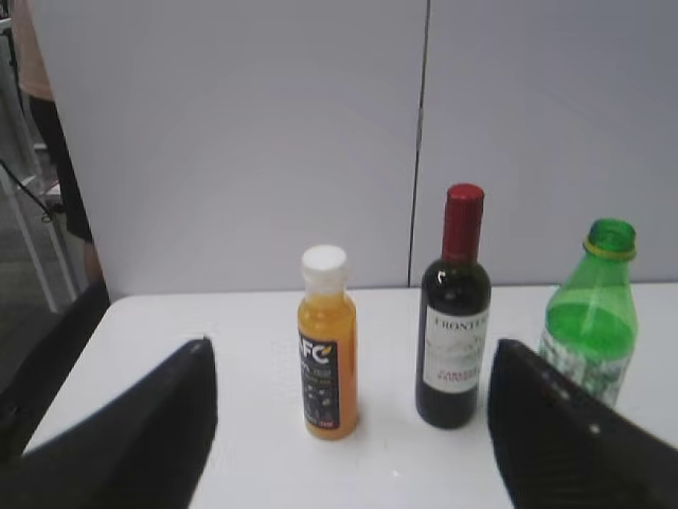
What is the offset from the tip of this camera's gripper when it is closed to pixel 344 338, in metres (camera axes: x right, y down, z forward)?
(0.000, 0.048, 0.304)

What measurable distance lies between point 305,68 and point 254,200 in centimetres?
16.9

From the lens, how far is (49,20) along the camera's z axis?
0.52 m

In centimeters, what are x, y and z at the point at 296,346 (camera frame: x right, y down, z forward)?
(-5.3, 12.2, 59.6)

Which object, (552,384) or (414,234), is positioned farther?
(414,234)

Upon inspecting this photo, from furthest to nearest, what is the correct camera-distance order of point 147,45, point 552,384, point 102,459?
point 147,45, point 552,384, point 102,459

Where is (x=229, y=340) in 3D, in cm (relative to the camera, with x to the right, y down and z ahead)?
(-13.0, 11.7, 60.1)

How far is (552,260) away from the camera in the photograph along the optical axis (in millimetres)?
686

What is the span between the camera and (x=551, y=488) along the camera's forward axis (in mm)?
89

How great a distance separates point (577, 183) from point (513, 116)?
12.5 centimetres

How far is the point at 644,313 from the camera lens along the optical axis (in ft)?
2.14

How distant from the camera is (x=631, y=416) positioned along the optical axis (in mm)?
515

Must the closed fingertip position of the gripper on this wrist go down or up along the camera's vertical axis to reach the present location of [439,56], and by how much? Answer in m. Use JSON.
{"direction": "up", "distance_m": 0.226}

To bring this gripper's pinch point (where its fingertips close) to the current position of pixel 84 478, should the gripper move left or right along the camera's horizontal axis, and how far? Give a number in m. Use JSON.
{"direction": "left", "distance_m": 0.035}

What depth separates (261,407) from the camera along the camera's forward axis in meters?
0.52

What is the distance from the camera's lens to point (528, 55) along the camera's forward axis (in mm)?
554

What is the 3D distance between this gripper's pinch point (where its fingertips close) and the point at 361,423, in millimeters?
410

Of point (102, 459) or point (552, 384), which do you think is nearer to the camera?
point (102, 459)

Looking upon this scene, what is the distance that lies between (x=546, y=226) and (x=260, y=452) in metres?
0.43

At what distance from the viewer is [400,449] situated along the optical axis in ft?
1.57

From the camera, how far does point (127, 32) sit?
53.2 cm

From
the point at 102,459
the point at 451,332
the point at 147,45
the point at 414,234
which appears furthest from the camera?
the point at 414,234

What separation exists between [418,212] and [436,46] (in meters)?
0.20

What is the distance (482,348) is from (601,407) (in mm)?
379

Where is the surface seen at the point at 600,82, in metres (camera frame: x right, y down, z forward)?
(0.280, -0.171, 0.570)

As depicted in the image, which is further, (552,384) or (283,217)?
(283,217)
